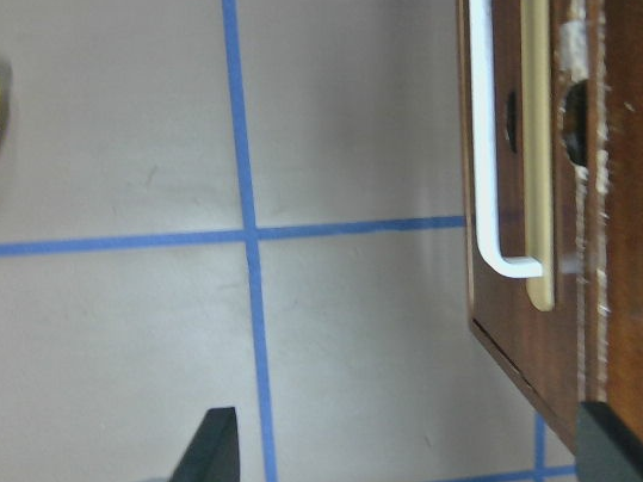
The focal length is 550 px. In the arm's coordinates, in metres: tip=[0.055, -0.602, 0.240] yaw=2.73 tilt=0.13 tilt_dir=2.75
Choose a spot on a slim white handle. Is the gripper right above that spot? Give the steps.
Slim white handle: pixel (488, 121)
Going straight down, the gripper lands at: (337, 261)
Error right in the image ≈ 0.074 m
Error up in the image ≈ 0.092 m
Image right, in the arm's axes = (cos(yaw), sin(yaw)) = (cos(2.73), sin(2.73)) = (-0.916, 0.400)
Image up, in the arm's axes = (-sin(yaw), cos(yaw)) = (-0.400, -0.916)
Move = error right * image right + error up * image up = 0.074 * (-0.916, 0.400) + 0.092 * (-0.400, -0.916) = (-0.105, -0.055) m
Target = tip + move = (0.055, -0.602) + (-0.105, -0.055) = (-0.050, -0.657) m
Distance to move = sqrt((-0.105)^2 + (-0.055)^2) = 0.119 m
Lined up (within 0.02 m)? 0.119 >= 0.02, so no
